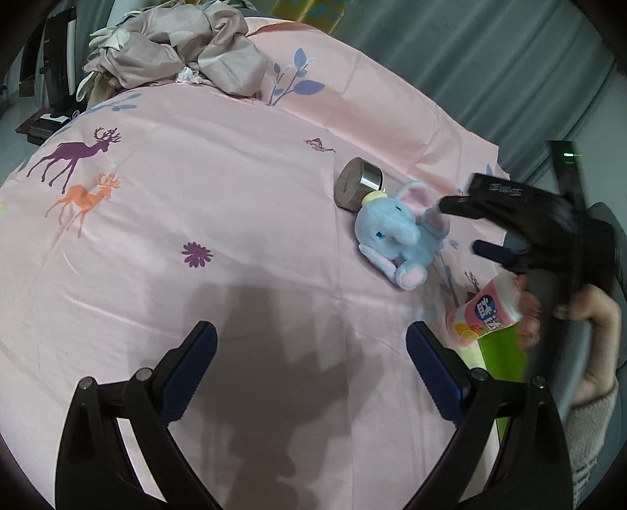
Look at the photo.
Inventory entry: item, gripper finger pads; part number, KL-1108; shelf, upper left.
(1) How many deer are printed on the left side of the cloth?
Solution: There are two deer printed there.
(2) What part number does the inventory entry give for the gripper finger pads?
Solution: The part number is KL-1108.
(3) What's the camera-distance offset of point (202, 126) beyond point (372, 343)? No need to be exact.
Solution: 6 centimeters
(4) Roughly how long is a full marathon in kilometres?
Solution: About 42 kilometres
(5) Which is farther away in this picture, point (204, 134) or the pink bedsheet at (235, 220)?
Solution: Point (204, 134)
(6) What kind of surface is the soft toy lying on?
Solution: A pale pink printed cloth
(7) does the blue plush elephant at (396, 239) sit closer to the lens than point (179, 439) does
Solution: Nope
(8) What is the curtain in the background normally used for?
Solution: It is normally used to cover a window and block light or give privacy.
